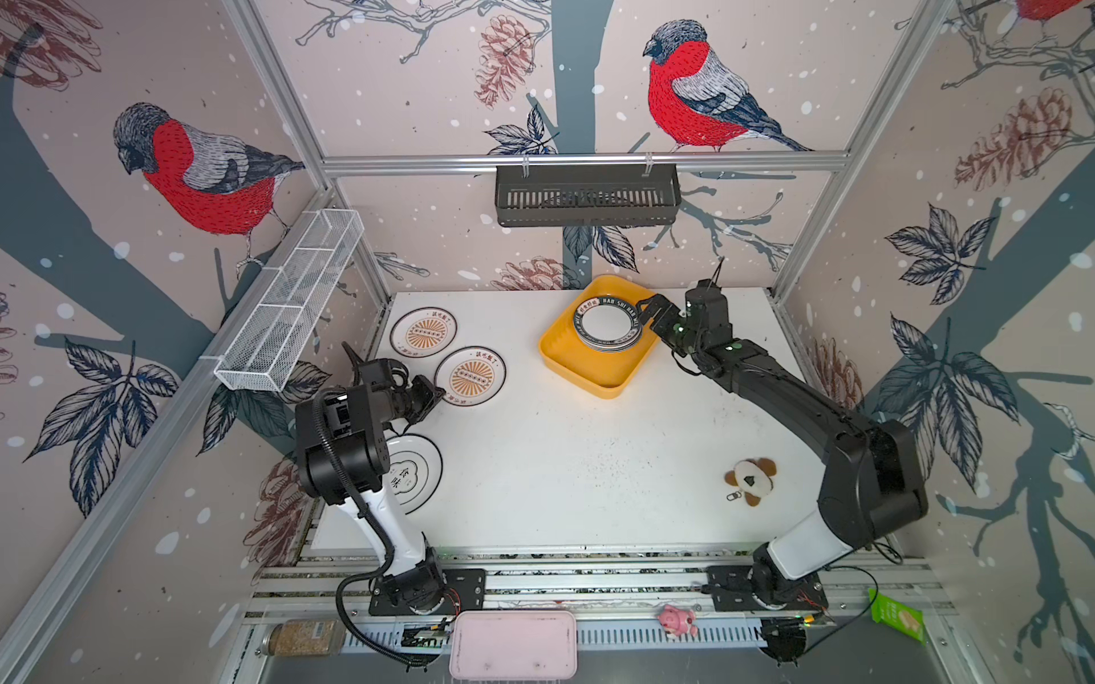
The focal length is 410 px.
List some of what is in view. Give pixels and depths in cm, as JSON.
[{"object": "green rim plate", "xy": [600, 347], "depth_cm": 105.1}, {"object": "brown white plush toy", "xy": [753, 477], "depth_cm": 84.5}, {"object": "green snack packet", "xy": [911, 621], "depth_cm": 70.3}, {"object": "pink pig toy", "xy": [675, 623], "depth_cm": 68.8}, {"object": "black hanging wire basket", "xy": [544, 196], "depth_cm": 95.2}, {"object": "white wire mesh shelf", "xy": [274, 325], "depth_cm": 75.0}]
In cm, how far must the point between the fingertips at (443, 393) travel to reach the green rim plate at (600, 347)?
40.4
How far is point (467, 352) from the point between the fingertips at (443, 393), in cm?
12.6
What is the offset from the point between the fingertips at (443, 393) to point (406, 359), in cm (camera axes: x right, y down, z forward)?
-11.1, -7.8, 5.9
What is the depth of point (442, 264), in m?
1.192
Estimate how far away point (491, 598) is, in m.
0.746
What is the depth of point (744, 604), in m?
0.725
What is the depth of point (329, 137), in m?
0.912
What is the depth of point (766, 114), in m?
0.891
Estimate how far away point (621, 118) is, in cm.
90.4
